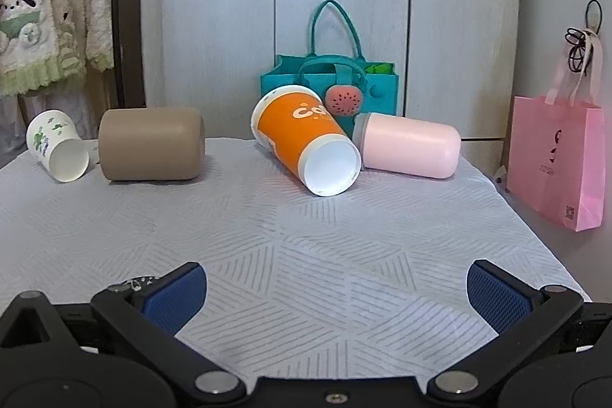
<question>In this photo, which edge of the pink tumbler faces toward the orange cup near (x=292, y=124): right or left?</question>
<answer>Left.</answer>
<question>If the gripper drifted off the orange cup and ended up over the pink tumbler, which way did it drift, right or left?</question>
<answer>Right.</answer>
